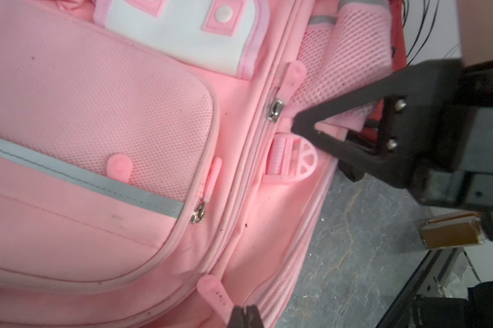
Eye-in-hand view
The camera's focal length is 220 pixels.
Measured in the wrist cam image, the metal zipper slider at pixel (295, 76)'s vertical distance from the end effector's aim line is 8.5 cm up.
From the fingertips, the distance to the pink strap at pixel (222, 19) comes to 17.8 cm.
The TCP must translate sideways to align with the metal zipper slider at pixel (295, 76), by 3.6 cm right.
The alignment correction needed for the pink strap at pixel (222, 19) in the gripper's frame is 1.5 cm left and 12.0 cm up.
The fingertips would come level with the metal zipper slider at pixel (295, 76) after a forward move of 10.9 cm.
